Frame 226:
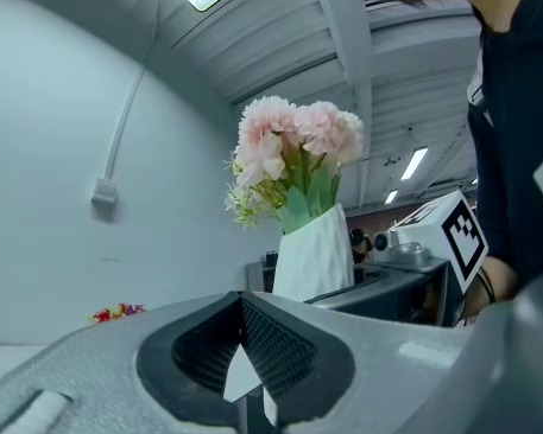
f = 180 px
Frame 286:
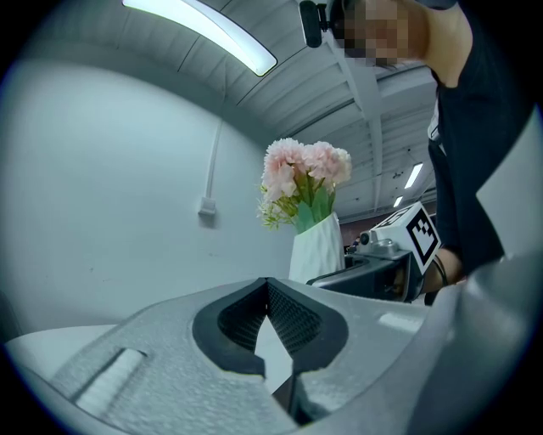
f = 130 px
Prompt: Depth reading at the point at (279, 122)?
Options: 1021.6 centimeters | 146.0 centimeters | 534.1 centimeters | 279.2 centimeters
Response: 146.0 centimeters

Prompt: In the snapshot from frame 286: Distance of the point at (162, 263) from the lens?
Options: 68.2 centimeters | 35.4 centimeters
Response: 68.2 centimeters

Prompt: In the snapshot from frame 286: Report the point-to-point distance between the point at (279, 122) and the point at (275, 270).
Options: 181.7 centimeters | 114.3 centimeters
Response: 181.7 centimeters

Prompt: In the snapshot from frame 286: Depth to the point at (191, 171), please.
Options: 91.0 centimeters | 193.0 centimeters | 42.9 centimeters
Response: 91.0 centimeters

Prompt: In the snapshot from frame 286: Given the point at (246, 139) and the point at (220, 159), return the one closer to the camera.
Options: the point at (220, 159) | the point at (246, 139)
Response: the point at (220, 159)

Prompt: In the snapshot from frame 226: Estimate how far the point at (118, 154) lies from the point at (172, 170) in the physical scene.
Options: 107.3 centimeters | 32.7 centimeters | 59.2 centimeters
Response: 32.7 centimeters

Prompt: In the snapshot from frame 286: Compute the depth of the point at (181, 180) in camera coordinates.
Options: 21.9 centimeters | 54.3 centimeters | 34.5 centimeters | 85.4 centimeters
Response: 85.4 centimeters

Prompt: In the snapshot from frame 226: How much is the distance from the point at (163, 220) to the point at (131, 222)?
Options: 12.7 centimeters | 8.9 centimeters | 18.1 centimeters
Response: 18.1 centimeters

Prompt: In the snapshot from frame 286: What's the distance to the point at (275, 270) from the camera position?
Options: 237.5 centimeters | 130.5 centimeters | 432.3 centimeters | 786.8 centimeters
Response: 130.5 centimeters

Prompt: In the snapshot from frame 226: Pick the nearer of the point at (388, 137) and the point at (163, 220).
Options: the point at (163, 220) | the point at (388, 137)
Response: the point at (163, 220)

